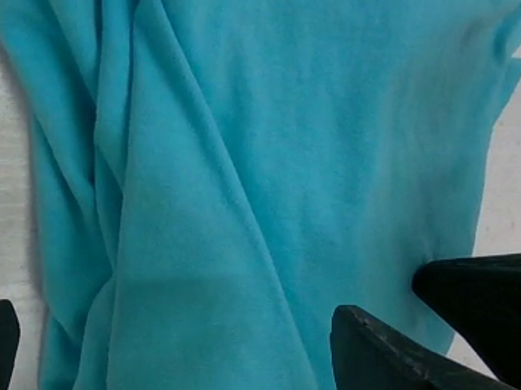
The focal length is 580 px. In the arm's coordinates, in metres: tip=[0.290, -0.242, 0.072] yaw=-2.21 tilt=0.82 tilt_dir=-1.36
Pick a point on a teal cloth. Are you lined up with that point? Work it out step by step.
Teal cloth: at (269, 81)
Spot straight below the gripper: (127, 289)
Error right in the image: about 0.044 m
Error up in the image: about 0.058 m
Image right, in the arm's axes = (cos(yaw), sin(yaw)) = (cos(-2.21), sin(-2.21)) = (-0.597, -0.803)
Image up, in the arm's axes = (-sin(yaw), cos(yaw)) = (0.803, -0.597)
Move = error right * image right + error up * image up = 0.044 * (-0.597, -0.803) + 0.058 * (0.803, -0.597) = (0.020, -0.070) m
New position = tip + move = (0.290, -0.242) + (0.020, -0.070) = (0.310, -0.312) m
Distance to move = sqrt(0.020^2 + (-0.070)^2) = 0.073 m
Lined up (within 0.02 m)? 0.073 >= 0.02, so no
